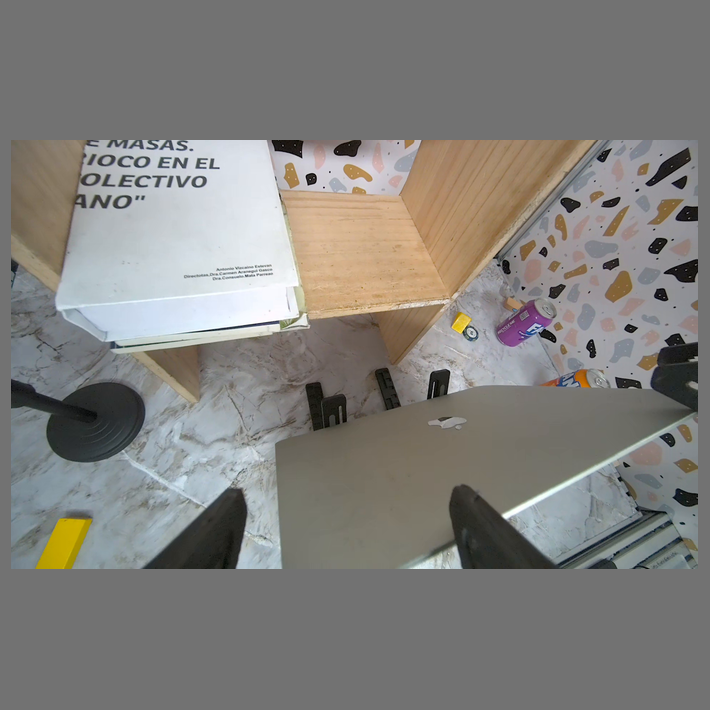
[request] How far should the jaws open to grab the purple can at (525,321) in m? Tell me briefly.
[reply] Best guess: 0.063m.
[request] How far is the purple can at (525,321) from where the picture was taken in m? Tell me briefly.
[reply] Roughly 0.532m.
